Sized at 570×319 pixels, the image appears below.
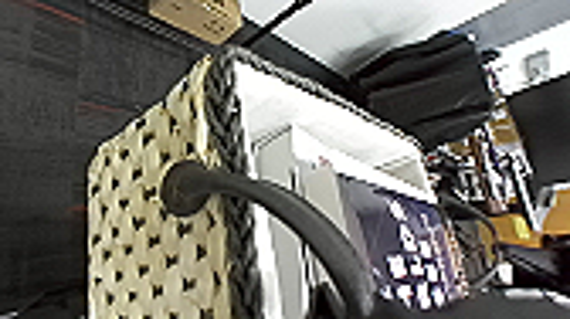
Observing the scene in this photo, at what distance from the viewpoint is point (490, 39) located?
1906 millimetres

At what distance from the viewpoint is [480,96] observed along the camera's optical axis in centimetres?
134.3

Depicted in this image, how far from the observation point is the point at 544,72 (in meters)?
2.206

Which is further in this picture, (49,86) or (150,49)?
(150,49)

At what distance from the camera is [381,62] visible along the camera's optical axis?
5.657 feet

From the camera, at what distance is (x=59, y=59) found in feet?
3.025

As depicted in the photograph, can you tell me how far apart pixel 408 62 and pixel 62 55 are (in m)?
1.499

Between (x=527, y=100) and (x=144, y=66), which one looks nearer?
(x=144, y=66)

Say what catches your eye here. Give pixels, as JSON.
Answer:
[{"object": "basket", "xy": [147, 225]}]

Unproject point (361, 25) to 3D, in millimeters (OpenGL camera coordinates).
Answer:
(442, 784, -1670)

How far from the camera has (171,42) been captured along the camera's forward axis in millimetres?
1275

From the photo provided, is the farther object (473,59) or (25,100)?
(473,59)

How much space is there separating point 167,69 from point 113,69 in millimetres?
224

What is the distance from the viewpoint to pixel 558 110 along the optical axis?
172.7 cm

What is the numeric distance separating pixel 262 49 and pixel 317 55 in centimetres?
39.4

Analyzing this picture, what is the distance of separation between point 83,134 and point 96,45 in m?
0.328

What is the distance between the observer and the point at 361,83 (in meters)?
1.733

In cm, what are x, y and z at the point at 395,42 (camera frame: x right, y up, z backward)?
(69.3, 76.2, -184.0)
